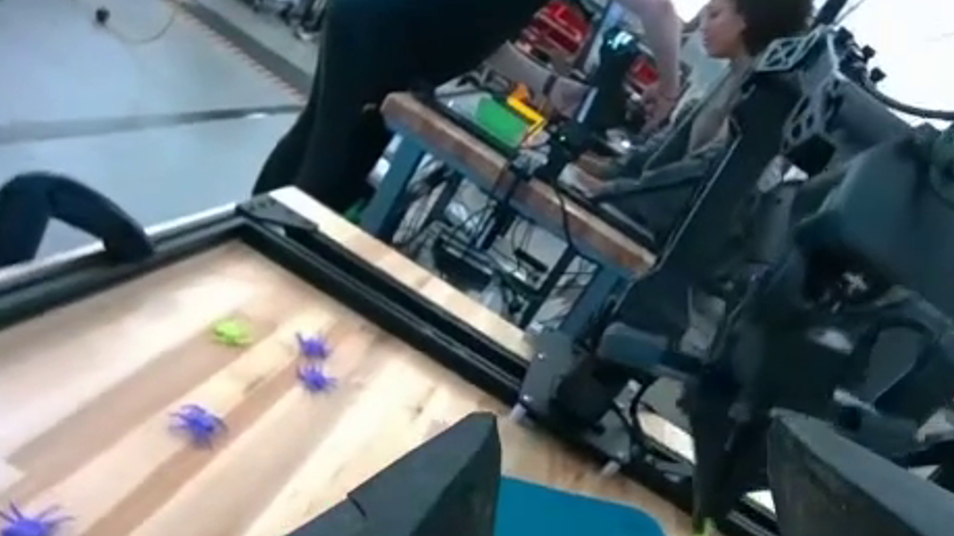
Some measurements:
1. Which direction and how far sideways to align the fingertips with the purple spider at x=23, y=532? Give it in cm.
26.6 cm to the left
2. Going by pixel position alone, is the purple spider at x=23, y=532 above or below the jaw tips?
below
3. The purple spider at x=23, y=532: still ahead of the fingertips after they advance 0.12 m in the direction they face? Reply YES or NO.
YES
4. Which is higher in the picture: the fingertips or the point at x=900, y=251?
the point at x=900, y=251
